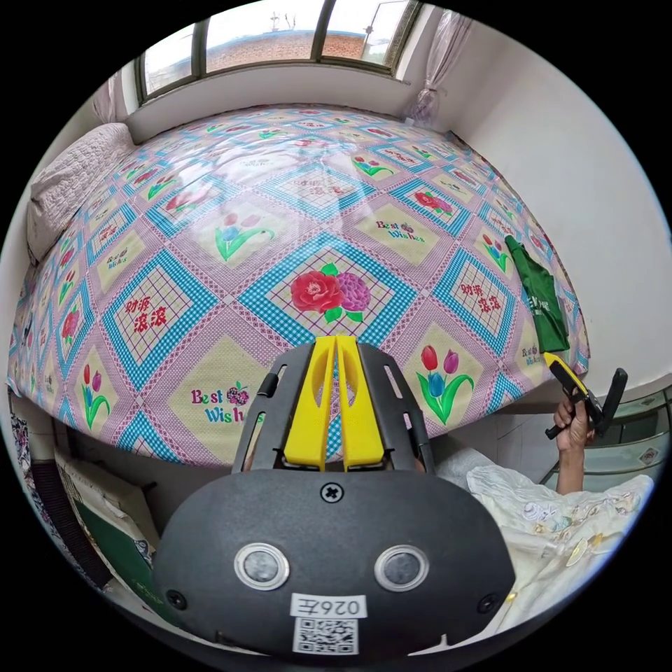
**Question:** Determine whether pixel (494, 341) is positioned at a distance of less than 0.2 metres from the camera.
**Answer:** No

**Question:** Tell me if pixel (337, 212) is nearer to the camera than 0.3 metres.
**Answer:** No

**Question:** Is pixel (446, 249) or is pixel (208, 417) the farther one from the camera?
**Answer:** Pixel (446, 249)

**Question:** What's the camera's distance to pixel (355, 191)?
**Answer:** Around 0.425 metres

